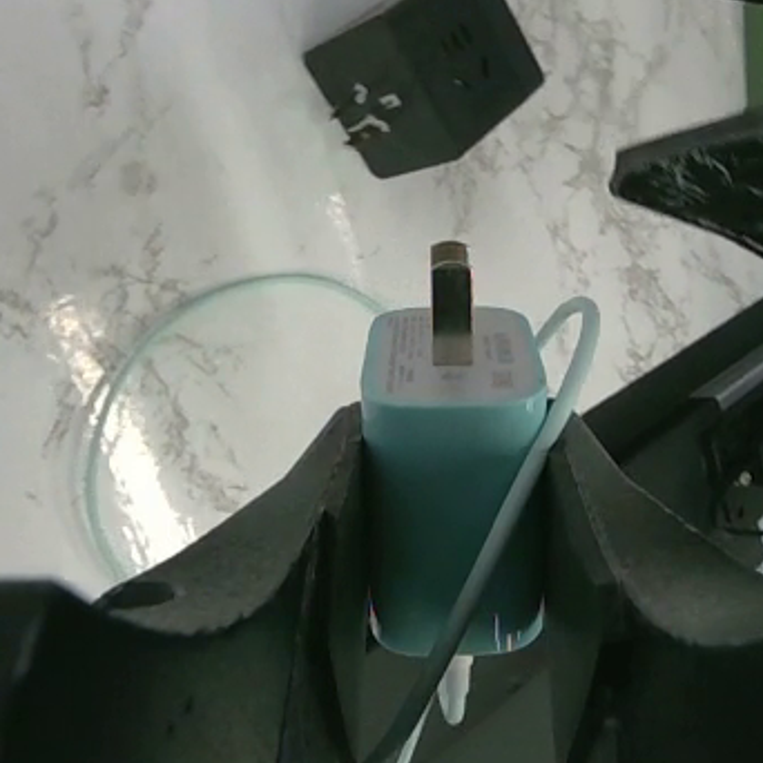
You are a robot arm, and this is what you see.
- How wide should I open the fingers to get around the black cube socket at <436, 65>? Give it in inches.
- ~3.1 inches
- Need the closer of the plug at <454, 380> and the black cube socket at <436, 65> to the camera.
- The plug
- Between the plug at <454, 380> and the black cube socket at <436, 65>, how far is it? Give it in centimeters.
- ~21.9 centimeters
